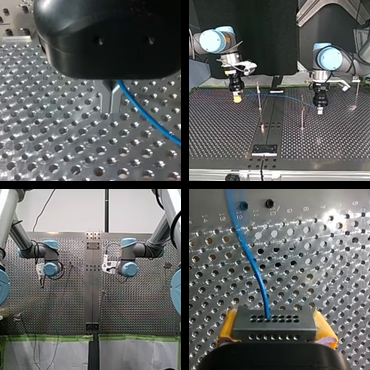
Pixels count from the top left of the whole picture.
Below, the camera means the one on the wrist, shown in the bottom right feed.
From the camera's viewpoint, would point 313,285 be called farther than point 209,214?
Yes

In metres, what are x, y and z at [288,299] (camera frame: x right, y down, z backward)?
(0.013, 0.027, -0.305)

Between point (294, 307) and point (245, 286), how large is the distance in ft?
0.233

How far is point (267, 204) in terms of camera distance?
0.266 m

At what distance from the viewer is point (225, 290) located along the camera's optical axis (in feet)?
0.950

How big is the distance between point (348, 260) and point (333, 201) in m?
0.075

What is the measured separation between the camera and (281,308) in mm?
310

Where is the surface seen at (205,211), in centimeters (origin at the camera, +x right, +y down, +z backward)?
(-8.6, -7.9, -26.4)

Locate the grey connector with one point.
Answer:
[274,323]

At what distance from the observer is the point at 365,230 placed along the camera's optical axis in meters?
0.292

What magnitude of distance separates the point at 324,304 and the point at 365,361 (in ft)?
0.373

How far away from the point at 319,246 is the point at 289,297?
7.5 cm

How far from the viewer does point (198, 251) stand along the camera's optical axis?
274mm

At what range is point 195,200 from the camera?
260 millimetres

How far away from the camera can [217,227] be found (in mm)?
270

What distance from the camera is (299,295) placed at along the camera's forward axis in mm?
303
